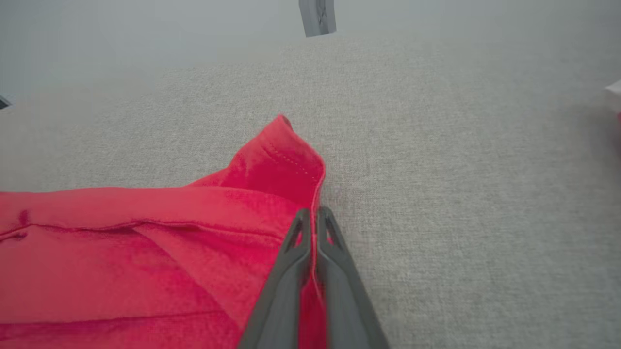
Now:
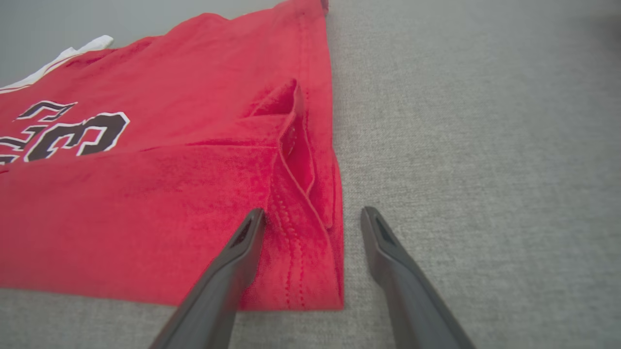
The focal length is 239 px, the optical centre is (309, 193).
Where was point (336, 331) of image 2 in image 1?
out of view
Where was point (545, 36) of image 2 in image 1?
[530, 138]
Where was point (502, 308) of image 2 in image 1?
out of view
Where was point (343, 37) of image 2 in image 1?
[322, 118]
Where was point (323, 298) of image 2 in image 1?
out of view
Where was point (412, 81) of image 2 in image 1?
[381, 192]
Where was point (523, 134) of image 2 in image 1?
[484, 279]
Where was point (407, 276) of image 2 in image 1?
on the gripper
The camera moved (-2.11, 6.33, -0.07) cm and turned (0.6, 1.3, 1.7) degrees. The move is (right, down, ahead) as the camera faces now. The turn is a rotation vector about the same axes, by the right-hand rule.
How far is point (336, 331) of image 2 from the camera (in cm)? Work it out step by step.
Same point in image 1: out of view, so can't triangulate
Depth by eye ~ 8.2 cm
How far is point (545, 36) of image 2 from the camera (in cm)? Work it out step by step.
Same point in image 1: (530, 138)
Lens distortion: too large to triangulate
Depth by eye ~ 14.0 cm
